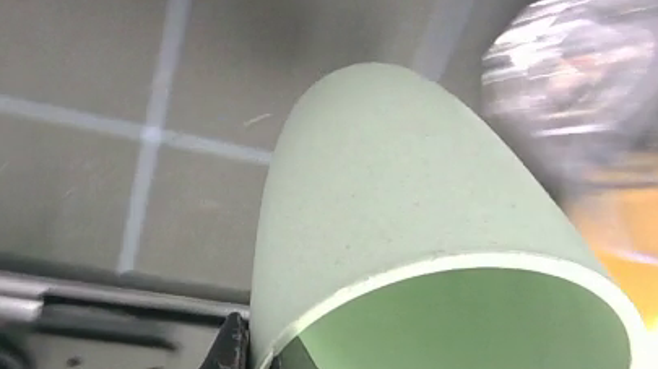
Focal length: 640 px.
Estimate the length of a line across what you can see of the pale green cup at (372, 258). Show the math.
Actual span ≈ 6.6 cm
Opposite edges: (255, 262), (590, 252)
Span in the image = √((590 − 255)² + (262 − 252)²) = 335 px
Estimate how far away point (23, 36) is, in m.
0.237
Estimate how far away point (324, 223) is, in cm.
12.7
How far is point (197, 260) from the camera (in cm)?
30.2
